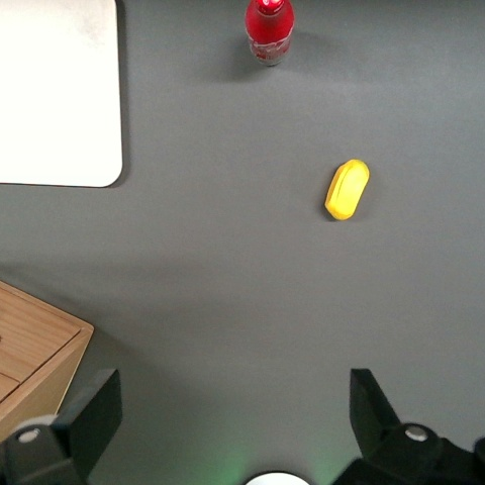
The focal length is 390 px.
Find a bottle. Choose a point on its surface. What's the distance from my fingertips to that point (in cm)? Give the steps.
Where the fingertips would meet: pixel (230, 376), depth ≈ 15.5 cm
Bottle: pixel (269, 17), depth ≈ 35.5 cm
Forward = object depth - fingertip depth = 35.5 - 15.5 = 20.0 cm
Right of the fingertips ≈ 2.3 cm
Down from the fingertips ≈ -26.1 cm
Distance = √(forward² + right² + down²) = √(20.0² + 2.3² + (-26.1)²) = 33.0 cm
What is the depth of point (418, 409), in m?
0.63
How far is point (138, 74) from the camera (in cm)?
51.7
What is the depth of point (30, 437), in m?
0.10
